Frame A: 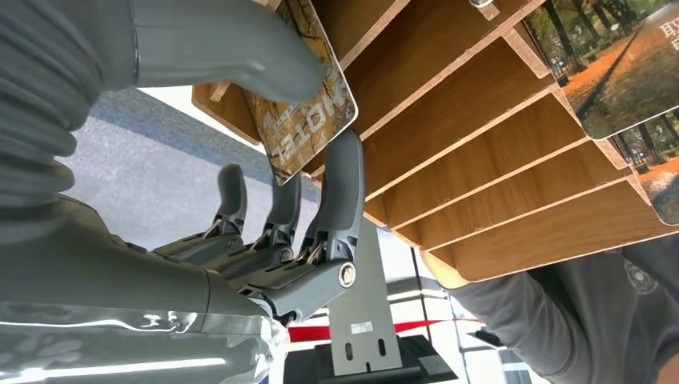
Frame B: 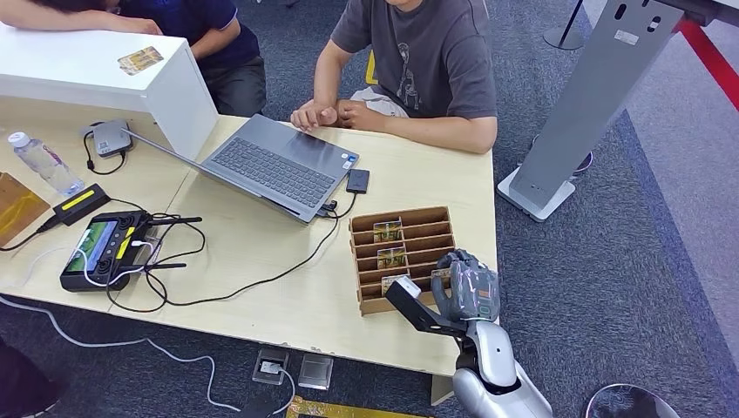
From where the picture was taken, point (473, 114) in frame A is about 14.4cm away.
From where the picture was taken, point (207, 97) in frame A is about 16.4cm away.
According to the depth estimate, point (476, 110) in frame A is 14.4cm from the camera.
